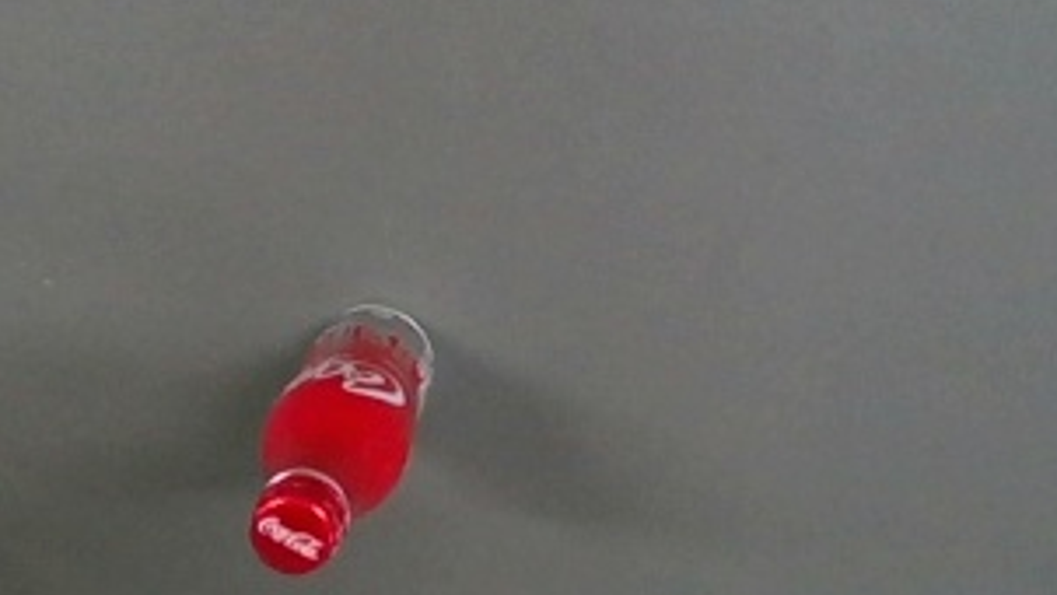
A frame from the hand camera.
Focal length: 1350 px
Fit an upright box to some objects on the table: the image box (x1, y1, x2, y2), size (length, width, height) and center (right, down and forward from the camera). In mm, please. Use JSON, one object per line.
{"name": "red coca-cola bottle", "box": [248, 304, 434, 574], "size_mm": [47, 42, 193], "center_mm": [-64, 39, 500]}

